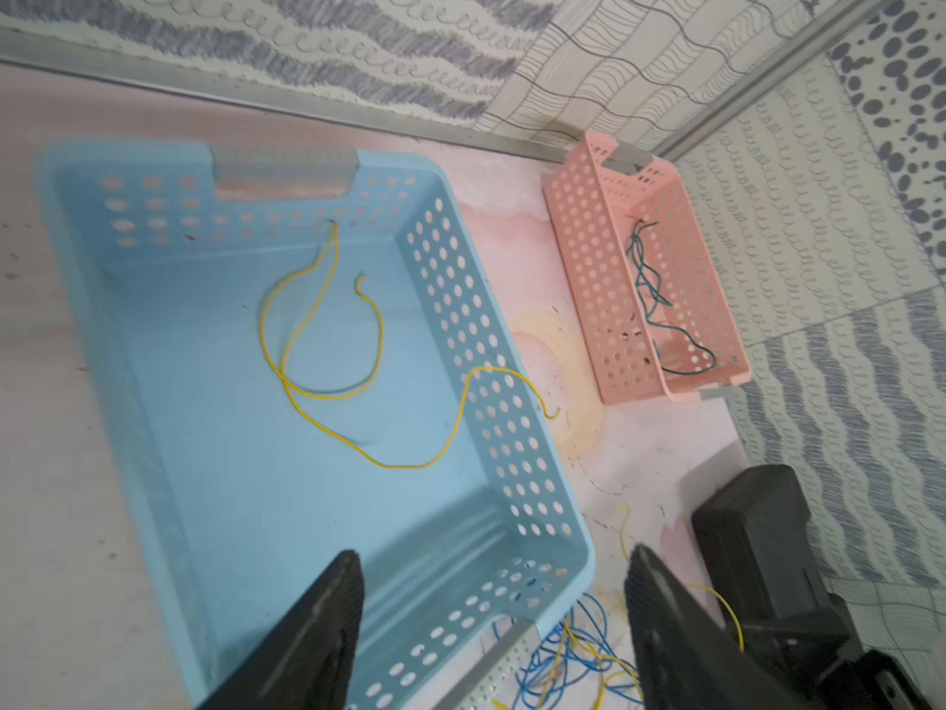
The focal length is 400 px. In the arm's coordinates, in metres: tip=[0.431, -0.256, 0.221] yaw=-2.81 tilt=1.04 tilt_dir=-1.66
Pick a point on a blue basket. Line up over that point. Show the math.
Blue basket: pixel (251, 496)
Where the gripper would land: (313, 556)
Offset right in the picture ≈ -0.040 m
Offset up in the picture ≈ 0.029 m
Picture right, in the arm's axes = (cos(yaw), sin(yaw)) = (cos(-2.81), sin(-2.81)) = (-0.946, -0.326)
Picture up, in the arm's axes = (-sin(yaw), cos(yaw)) = (0.326, -0.946)
Move = offset right × picture right + offset up × picture up = -0.040 × (-0.946, -0.326) + 0.029 × (0.326, -0.946) = (0.047, -0.014) m
Goal = tip + move = (0.431, -0.256) + (0.047, -0.014) = (0.478, -0.270) m
Distance to move = √(0.047² + (-0.014)²) = 0.049 m
Lined up before moving (within 0.02 m)? 0.049 ≥ 0.02, so no
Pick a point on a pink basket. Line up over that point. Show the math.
Pink basket: pixel (598, 200)
Where the gripper would land: (313, 556)
Offset right in the picture ≈ 0.217 m
Offset up in the picture ≈ 0.318 m
Picture right, in the arm's axes = (cos(yaw), sin(yaw)) = (cos(-2.81), sin(-2.81)) = (-0.946, -0.326)
Picture up, in the arm's axes = (-sin(yaw), cos(yaw)) = (0.326, -0.946)
Move = offset right × picture right + offset up × picture up = 0.217 × (-0.946, -0.326) + 0.318 × (0.326, -0.946) = (-0.102, -0.372) m
Goal = tip + move = (0.431, -0.256) + (-0.102, -0.372) = (0.329, -0.628) m
Distance to move = √((-0.102)² + (-0.372)²) = 0.386 m
Lined up before moving (within 0.02 m)? 0.386 ≥ 0.02, so no
